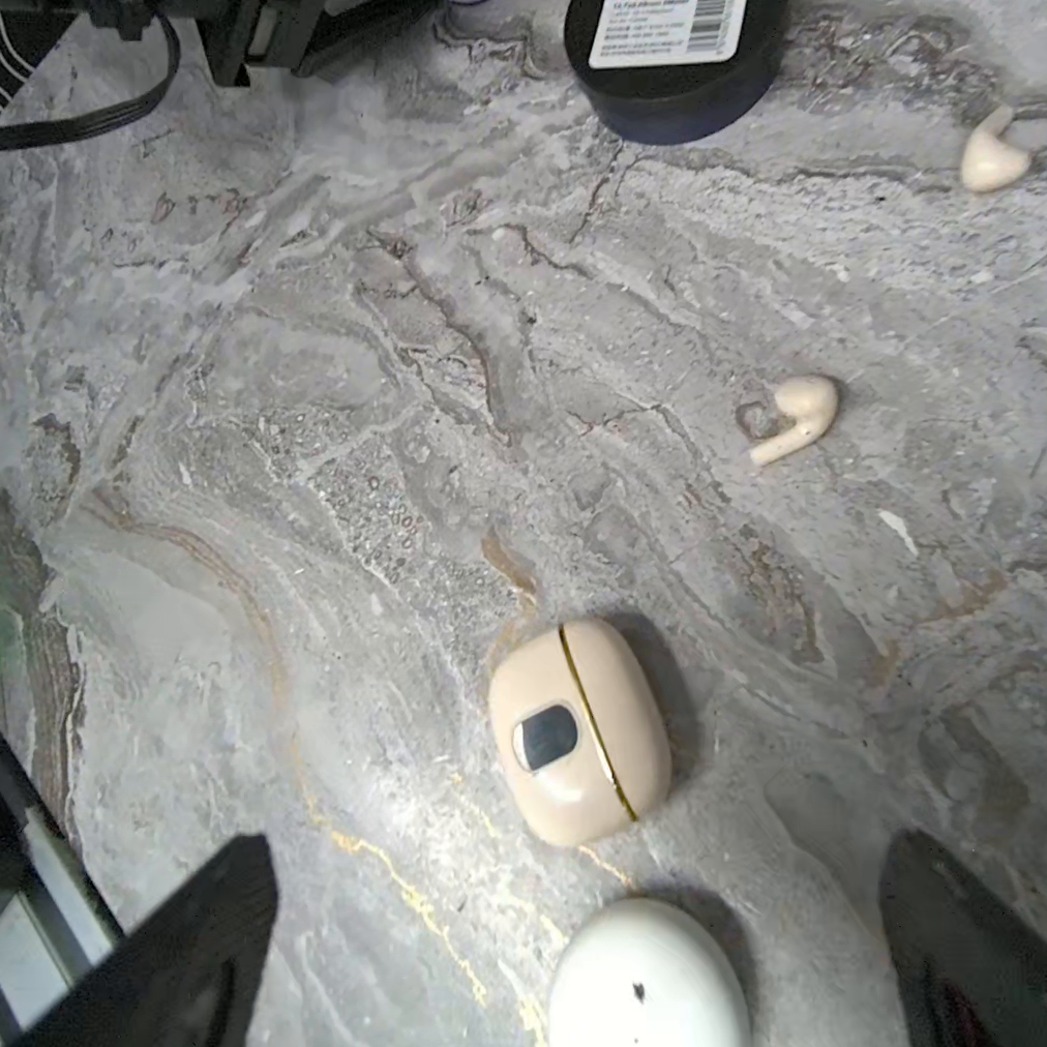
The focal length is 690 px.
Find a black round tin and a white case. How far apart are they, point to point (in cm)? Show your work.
Black round tin: at (679, 22), depth ≈ 24.8 cm
White case: at (648, 1005), depth ≈ 16.3 cm
Gap across the image ≈ 26.9 cm
Depth gap = 24.8 - 16.3 = 8.5 cm
Straight-line distance = √(gap across the image² + depth gap²) = √(26.9² + 8.5²) = 28.2 cm
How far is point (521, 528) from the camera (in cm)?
23.2
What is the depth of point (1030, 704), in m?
0.177
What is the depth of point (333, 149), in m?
0.313
